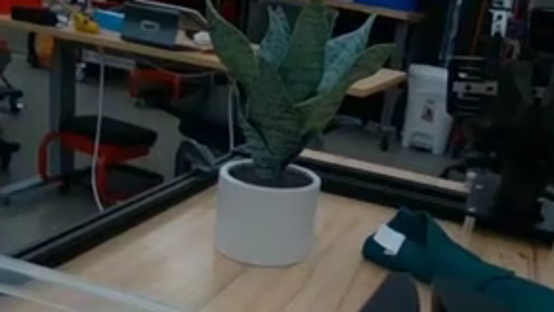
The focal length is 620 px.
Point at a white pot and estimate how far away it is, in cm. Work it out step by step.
Pixel: (264, 215)
Edge pixels: (218, 208), (313, 221)
Size in pixels = √((313 - 218)² + (221 - 208)²) = 96 px
Real size ≈ 8.9 cm
Distance = focal length × real size / size in pixels = 620 × 8.9 / 96 = 57.5 cm
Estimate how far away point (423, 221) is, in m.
0.64
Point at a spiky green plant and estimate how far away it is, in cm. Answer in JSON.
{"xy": [295, 75], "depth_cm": 55.0}
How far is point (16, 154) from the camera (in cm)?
338.3
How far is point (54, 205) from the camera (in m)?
2.88
